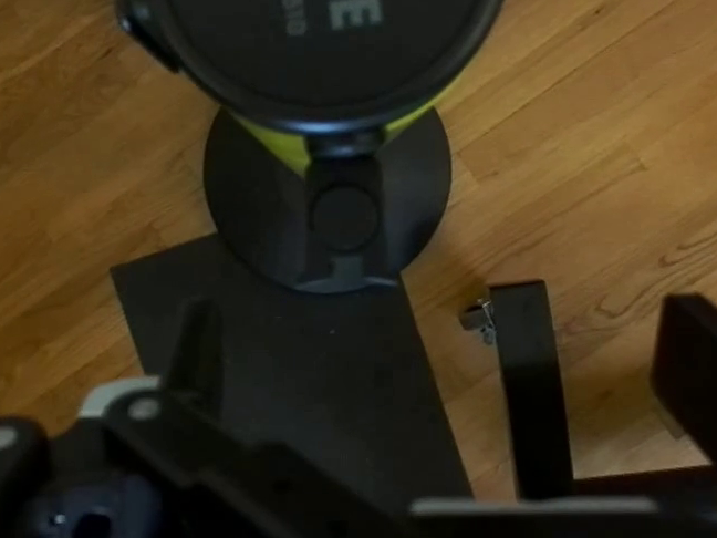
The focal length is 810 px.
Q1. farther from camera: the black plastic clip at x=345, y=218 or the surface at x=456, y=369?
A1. the surface at x=456, y=369

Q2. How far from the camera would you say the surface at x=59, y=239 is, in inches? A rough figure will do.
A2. around 45in

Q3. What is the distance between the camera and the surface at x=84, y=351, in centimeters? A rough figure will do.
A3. around 117cm

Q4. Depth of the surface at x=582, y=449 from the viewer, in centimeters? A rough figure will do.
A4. around 121cm

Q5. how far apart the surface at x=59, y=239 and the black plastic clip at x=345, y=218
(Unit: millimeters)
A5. around 1097mm

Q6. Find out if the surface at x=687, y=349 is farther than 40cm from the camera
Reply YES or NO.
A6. NO

